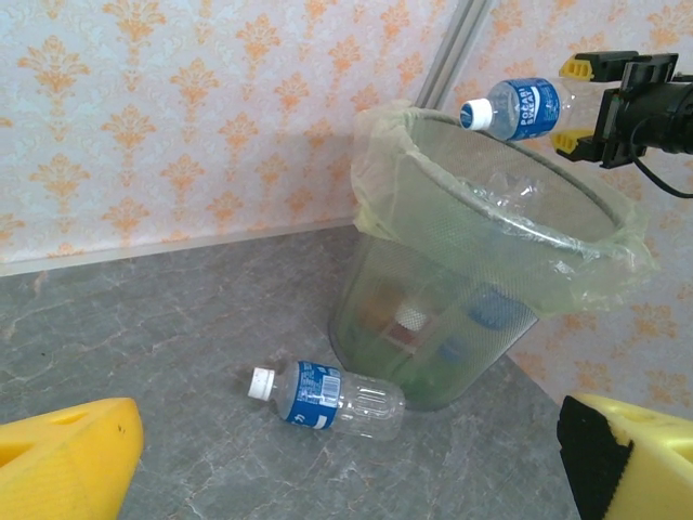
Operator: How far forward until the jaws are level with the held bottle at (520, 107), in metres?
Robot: 0.379
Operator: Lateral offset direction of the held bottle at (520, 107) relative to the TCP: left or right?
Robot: right
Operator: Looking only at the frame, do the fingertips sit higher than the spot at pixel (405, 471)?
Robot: yes
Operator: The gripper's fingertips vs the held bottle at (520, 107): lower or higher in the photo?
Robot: lower
